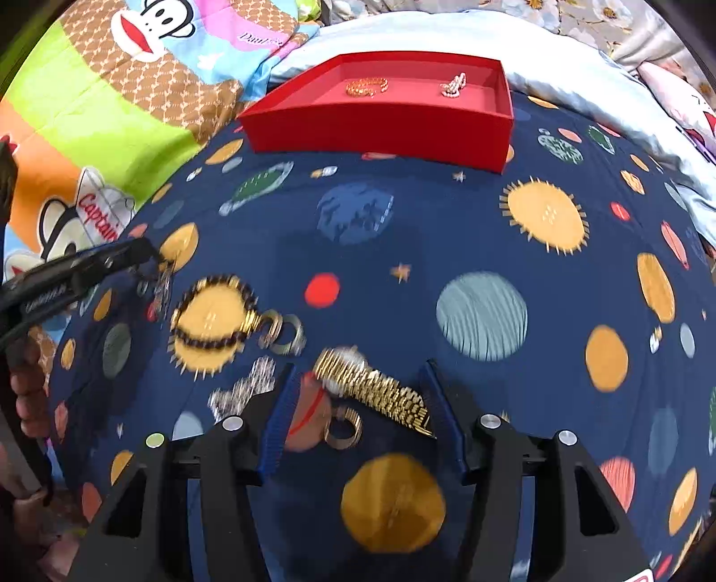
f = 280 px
The spot at pixel (327, 72) farther than the spot at pixel (180, 340) by? Report lengths in centimetres.
Answer:
By about 13.9 cm.
the camera and the spot at pixel (504, 230) less than 40 cm apart?
Answer:
yes
I'd like the distance from the camera to the spot at pixel (481, 91). Report lengths in centimetres.
Answer:
About 26.2 cm.
Please tell me the depth of the spot at pixel (550, 159) as seen from the camera. Report lengths in centimetres.
Answer:
The camera is 18.0 cm from the spot at pixel (550, 159).
Find the depth of the spot at pixel (395, 349). Report lengths in centimetres.
Answer:
The spot at pixel (395, 349) sits about 13.1 cm away.
What's the spatial distance between the spot at pixel (573, 346) and the spot at pixel (327, 72)? Report lengths in centimetres.
Answer:
My estimate is 42.4 cm.
Measure the straight-line distance from the spot at pixel (504, 230) to the spot at pixel (481, 91). Report lengths in centimetres.
Answer:
Approximately 26.9 cm.
